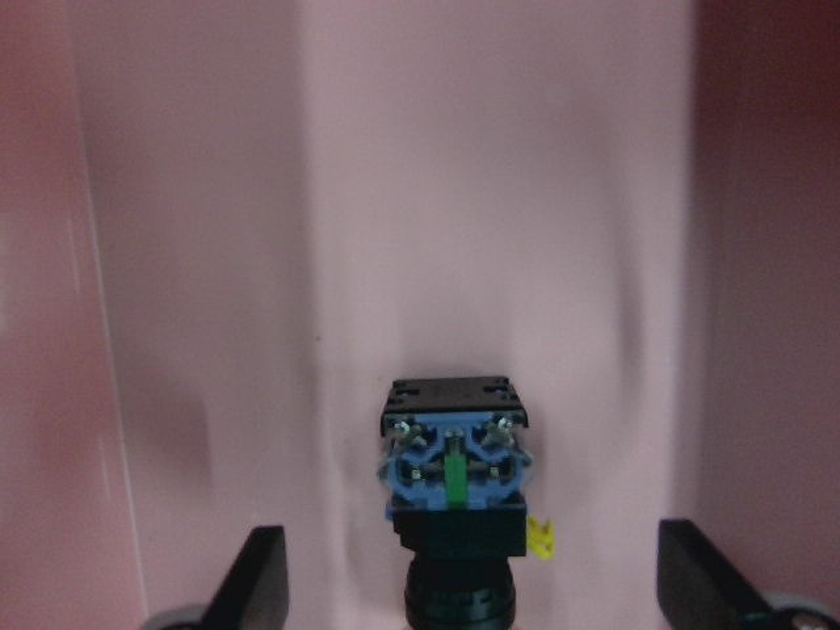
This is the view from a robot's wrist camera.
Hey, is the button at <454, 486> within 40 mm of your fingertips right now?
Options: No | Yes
Yes
